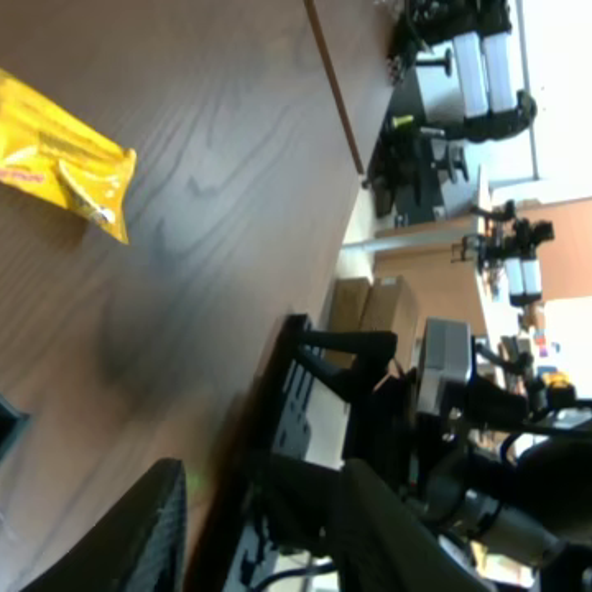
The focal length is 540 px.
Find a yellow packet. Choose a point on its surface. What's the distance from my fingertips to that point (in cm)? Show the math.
Where the fingertips would meet: at (251, 485), depth ≈ 9.5 cm
Yellow packet: at (7, 134), depth ≈ 25.4 cm
Ahead = object depth − fingertip depth = 25.4 − 9.5 = 15.9 cm
Right of the fingertips ≈ -11.8 cm
Down from the fingertips ≈ -11.1 cm
Straight-line distance = √(ahead² + right² + down²) = √(15.9² + (-11.8)² + (-11.1)²) = 22.7 cm
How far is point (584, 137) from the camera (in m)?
3.245
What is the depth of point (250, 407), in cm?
49.7
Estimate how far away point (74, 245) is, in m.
0.322
